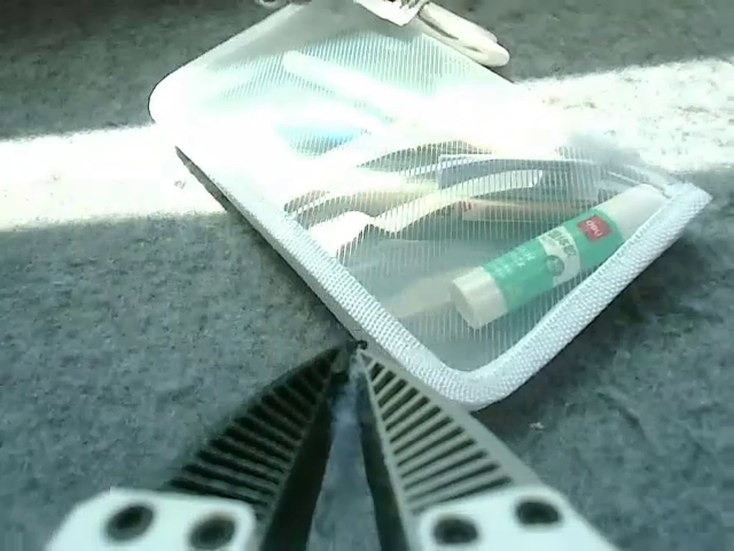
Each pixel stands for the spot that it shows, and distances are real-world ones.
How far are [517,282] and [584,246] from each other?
0.089ft

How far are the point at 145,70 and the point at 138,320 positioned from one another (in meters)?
0.154

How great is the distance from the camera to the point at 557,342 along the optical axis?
0.165 m

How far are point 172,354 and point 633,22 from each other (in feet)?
0.924

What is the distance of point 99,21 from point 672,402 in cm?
34.9

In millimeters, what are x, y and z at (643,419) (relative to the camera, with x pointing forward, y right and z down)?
(168, 89, 46)

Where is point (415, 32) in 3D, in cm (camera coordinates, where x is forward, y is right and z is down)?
(27.0, 2.5, -12.6)

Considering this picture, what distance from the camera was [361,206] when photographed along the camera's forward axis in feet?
0.718

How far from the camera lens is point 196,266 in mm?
210

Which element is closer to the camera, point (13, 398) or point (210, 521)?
point (210, 521)

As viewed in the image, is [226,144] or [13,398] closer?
[13,398]

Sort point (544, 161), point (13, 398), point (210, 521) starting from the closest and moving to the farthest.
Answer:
point (210, 521) < point (13, 398) < point (544, 161)

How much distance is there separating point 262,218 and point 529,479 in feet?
0.474

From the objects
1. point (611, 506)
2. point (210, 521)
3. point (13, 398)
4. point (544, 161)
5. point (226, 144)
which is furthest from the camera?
point (226, 144)

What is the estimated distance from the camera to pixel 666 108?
0.241 m

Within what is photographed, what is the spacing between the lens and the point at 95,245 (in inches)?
8.61

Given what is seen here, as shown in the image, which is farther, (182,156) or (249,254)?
(182,156)

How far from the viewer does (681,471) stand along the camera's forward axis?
0.159m

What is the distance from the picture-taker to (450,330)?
7.37 inches

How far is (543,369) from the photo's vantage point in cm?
17.9

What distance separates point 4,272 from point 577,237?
0.225 meters

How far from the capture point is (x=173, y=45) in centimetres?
28.9

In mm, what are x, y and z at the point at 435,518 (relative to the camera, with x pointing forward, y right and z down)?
(72, 9, 34)
